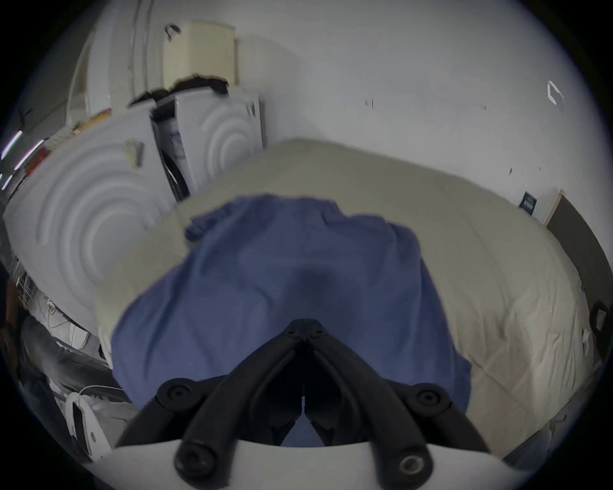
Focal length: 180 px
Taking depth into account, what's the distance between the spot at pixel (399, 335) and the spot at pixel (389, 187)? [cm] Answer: about 44.0 cm
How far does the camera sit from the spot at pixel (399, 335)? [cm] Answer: about 20.2 cm
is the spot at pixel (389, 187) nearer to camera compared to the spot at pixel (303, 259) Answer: no
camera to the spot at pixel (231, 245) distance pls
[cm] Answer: about 30.7 cm
